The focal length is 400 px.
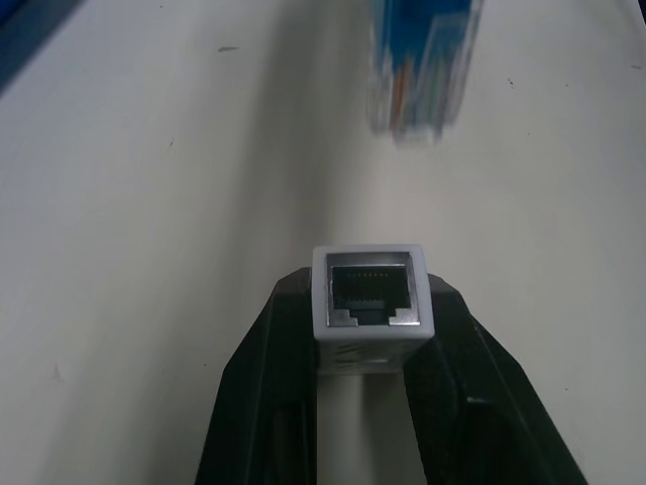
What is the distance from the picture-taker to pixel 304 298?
7.9cm

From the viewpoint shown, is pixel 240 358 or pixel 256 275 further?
pixel 256 275

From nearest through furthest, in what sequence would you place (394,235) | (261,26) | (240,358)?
(240,358) < (394,235) < (261,26)

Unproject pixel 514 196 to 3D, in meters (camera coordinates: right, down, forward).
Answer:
(0.058, -0.015, 0.121)

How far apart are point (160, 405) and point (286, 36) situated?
12.9 centimetres

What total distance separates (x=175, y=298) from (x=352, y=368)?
48 mm

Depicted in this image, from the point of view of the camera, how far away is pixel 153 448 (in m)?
0.09

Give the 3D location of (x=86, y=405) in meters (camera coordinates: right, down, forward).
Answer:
(-0.054, 0.037, 0.090)

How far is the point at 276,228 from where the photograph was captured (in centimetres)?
11.2

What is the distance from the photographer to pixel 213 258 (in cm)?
10.7

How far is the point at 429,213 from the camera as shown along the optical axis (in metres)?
0.12

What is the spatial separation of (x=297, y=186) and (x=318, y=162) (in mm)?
11

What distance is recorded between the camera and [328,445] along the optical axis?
0.09 m

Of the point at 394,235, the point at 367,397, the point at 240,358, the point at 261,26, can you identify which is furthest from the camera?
the point at 261,26

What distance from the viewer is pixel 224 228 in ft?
0.36

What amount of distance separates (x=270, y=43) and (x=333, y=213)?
74 millimetres

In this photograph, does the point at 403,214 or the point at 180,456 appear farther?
the point at 403,214

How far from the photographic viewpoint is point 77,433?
0.285 feet

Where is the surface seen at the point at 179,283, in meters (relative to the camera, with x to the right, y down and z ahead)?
(-0.037, 0.010, 0.103)

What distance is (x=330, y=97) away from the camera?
0.14 metres

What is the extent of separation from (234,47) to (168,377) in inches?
4.48
